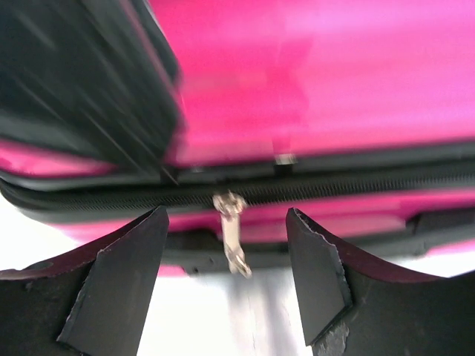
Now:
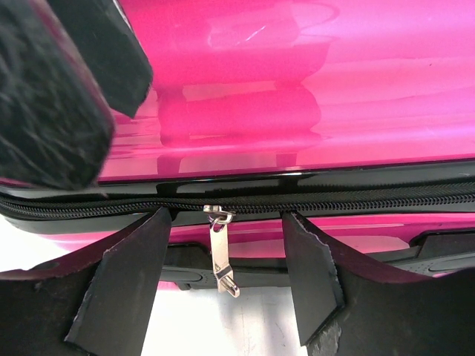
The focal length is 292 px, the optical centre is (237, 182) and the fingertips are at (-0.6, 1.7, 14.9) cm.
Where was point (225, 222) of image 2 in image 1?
[236, 206]
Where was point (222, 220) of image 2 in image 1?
[232, 207]
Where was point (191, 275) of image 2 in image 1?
[199, 261]
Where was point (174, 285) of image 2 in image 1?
[182, 271]
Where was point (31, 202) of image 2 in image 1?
[43, 195]
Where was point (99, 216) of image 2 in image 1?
[106, 208]
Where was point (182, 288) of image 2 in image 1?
[190, 273]
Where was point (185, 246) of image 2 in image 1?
[193, 233]
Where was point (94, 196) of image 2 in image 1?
[102, 187]
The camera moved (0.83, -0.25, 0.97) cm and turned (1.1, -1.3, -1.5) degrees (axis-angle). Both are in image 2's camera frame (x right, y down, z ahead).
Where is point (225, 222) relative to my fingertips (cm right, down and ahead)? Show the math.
In image 1: (236, 206)
Lens distortion: small
Corrected for the turn = (236, 206) rotated by (-1.1, 1.3, 1.5) degrees = (242, 212)
Shift in x = 242 − 225 = 17 px
Pixels from centre = 242 − 237 = 5 px
Depth = (focal length × move right − pixels from centre × move ahead) ÷ shift = (292 × 0.83 − 5 × 0.97) ÷ 17 = (242.36 − 4.85) ÷ 17 = 237.51 ÷ 17 = 14.0 cm
Right of the camera = (x − centre x) × depth ÷ focal length = (225 − 237) × 14.0 ÷ 292 = -0.6 cm
Down from the camera = (y − centre y) × depth ÷ focal length = (222 − 182) × 14.0 ÷ 292 = 1.9 cm
From the fingertips = (right, down, depth) − fingertips = (-0.6, 1.9, 14.0) − (-0.6, 1.7, 14.9) = (0.0, 0.2, -0.9) cm
Would closing now pinch that exact spot? yes
